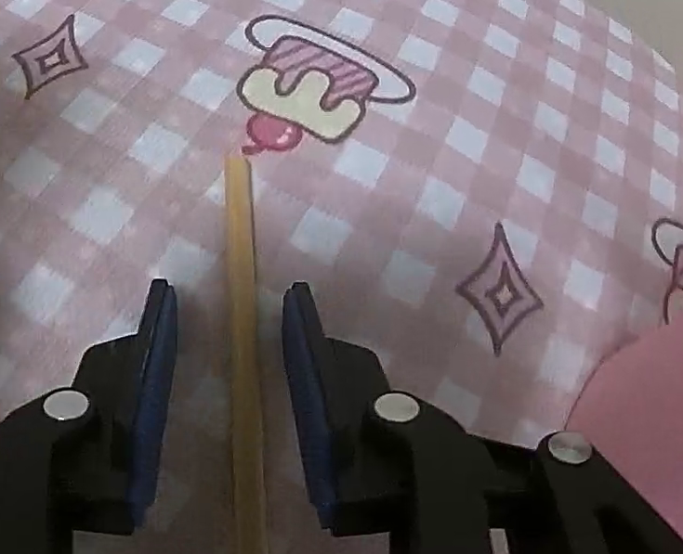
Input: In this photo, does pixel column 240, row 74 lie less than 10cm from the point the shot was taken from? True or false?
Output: False
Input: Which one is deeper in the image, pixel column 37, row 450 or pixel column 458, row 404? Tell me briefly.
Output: The more distant is pixel column 458, row 404.
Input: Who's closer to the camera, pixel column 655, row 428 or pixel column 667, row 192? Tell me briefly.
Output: Pixel column 655, row 428 is closest.
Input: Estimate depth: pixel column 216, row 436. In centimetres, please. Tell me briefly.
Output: That's 11.7cm.
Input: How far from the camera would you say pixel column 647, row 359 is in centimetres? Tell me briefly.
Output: About 11.8cm from the camera.
